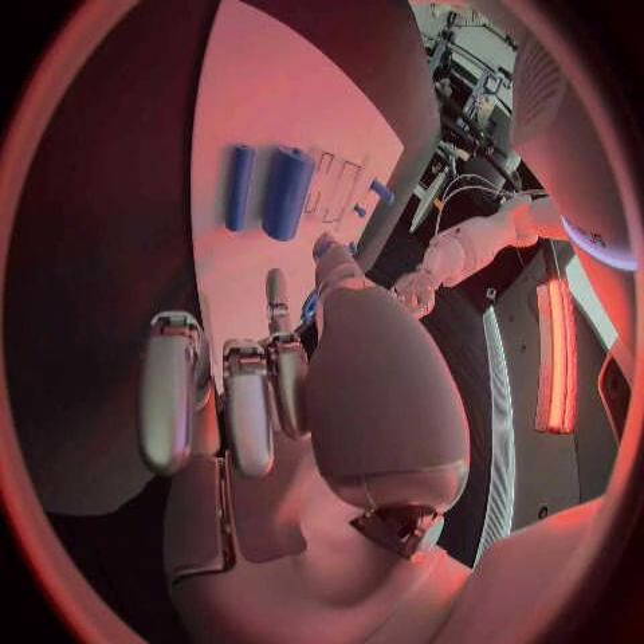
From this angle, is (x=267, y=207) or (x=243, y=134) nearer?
(x=243, y=134)

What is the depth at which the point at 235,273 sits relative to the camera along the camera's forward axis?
0.543ft

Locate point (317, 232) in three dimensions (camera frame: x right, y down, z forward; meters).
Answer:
(-0.001, -0.100, 0.244)

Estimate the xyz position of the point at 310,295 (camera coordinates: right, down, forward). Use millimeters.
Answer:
(-15, -42, 371)

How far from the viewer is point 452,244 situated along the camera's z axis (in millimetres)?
350

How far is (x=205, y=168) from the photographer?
0.278ft

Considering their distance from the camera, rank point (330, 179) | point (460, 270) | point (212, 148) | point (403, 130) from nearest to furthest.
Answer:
1. point (212, 148)
2. point (330, 179)
3. point (403, 130)
4. point (460, 270)

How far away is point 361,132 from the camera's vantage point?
17.1 cm

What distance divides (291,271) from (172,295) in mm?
166

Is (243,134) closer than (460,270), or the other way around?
(243,134)

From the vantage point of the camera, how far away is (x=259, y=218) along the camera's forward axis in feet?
0.487

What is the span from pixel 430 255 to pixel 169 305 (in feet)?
1.564

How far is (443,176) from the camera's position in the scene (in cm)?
113.5

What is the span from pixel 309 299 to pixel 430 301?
28.2cm

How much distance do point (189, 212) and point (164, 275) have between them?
4.3cm

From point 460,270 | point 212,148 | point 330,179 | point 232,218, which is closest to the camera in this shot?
point 212,148

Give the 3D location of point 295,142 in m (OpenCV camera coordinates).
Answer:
(-0.018, -0.121, 0.124)

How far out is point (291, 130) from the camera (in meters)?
0.113

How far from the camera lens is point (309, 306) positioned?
38.5 centimetres

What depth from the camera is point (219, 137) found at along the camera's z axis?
0.078m

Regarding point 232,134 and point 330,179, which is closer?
point 232,134

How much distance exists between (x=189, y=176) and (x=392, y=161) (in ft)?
1.171

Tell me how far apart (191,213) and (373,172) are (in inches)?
11.00
